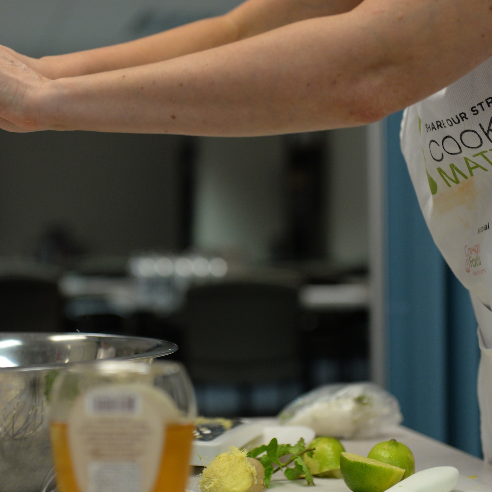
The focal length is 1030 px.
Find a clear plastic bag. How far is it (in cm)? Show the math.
Pixel: (344, 411)
Endpoints: (280, 412), (398, 410)
Apparent size = sqrt((398 - 280)^2 + (412 - 410)^2) = 118 px
Actual size: about 15.2 cm
Depth = focal length * actual size / apparent size = 1030 * 15.2 / 118 = 132.7 cm
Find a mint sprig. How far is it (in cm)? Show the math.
Pixel: (288, 466)
Endpoints: (247, 452), (309, 468)
Apparent size = sqrt((309 - 247)^2 + (468 - 452)^2) = 64 px
Actual size: about 6.9 cm
Depth = focal length * actual size / apparent size = 1030 * 6.9 / 64 = 111.0 cm
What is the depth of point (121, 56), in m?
1.26
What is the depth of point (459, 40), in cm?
96.9
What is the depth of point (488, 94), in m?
1.09
